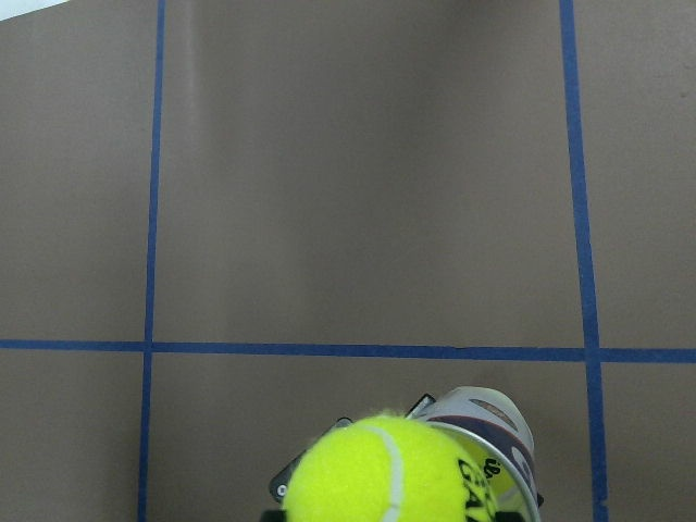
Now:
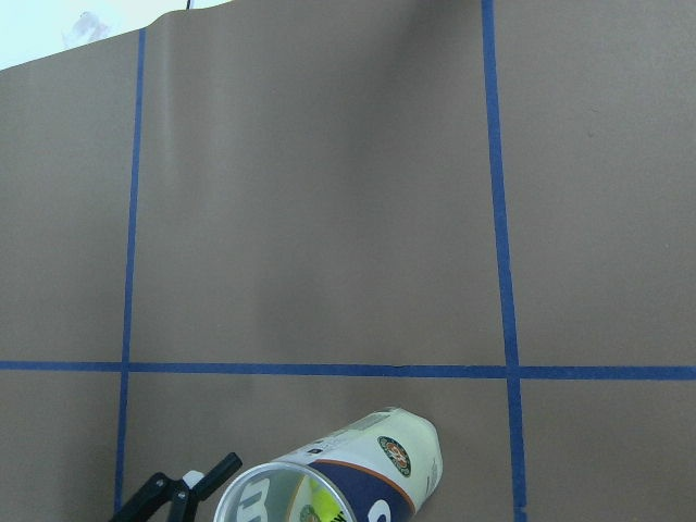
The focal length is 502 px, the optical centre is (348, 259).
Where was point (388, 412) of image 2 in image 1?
[455, 398]
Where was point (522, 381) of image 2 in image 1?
[603, 364]
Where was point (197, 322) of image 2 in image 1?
[230, 298]
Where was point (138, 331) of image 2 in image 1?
[163, 307]
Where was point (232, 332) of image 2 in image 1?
[270, 309]
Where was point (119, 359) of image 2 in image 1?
[141, 339]
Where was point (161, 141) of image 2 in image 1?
[187, 100]
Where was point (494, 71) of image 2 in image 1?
[572, 24]
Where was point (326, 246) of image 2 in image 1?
[378, 216]
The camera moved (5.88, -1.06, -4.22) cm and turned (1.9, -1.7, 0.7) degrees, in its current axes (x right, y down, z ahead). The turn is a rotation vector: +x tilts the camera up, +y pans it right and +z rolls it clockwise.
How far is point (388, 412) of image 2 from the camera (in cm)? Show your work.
Same point in image 1: (455, 398)
Lens distortion: small
Corrected for the turn = (455, 398) rotated by (-1.9, 1.7, -0.7) degrees = (474, 416)
Shift in x = 474 − 388 = 86 px
Pixels from centre = 474 − 348 = 126 px
Depth = (focal length × move right − pixels from centre × move ahead) ÷ shift = (502 × 5.88 − 126 × (-4.22)) ÷ 86 = (2951.76 − (-531.72)) ÷ 86 = 3483.48 ÷ 86 = 40.5 cm
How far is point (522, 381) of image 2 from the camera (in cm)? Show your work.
Same point in image 1: (603, 364)
Lens distortion: small
Corrected for the turn = (603, 364) rotated by (-1.9, 1.7, -0.7) degrees = (625, 380)
Shift in x = 625 − 522 = 103 px
Pixels from centre = 625 − 348 = 277 px
Depth = (focal length × move right − pixels from centre × move ahead) ÷ shift = (502 × 5.88 − 277 × (-4.22)) ÷ 103 = (2951.76 − (-1168.94)) ÷ 103 = 4120.7 ÷ 103 = 40.0 cm
